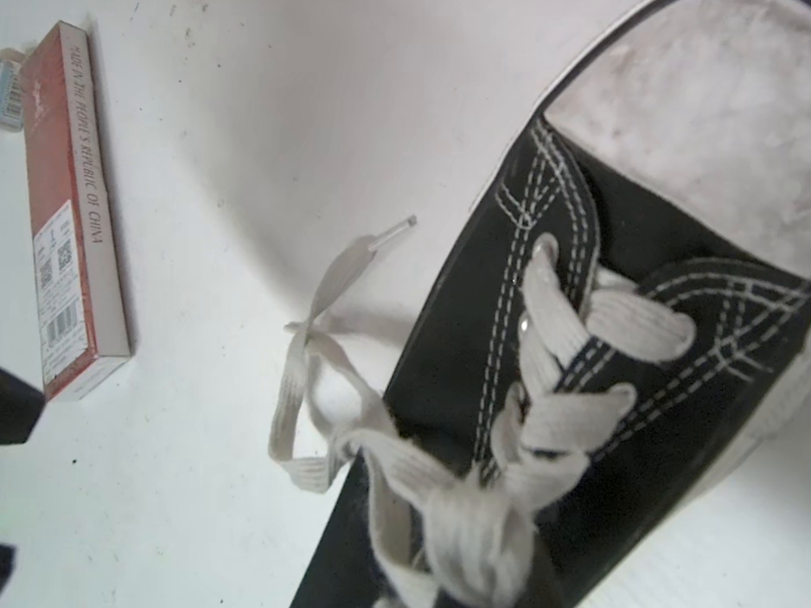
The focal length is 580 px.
In image coordinates where x increases rightward, what sign, negative or positive, does the horizontal displacement from the shoe to the knot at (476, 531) have?
Negative

If you reflected this image in a mirror held along its side edge, would the reflection show the shoe to the left or right of the knot?
Left

Rotating the picture 90 degrees counterclockwise, which would sit farther left, the knot or the shoe?
The shoe

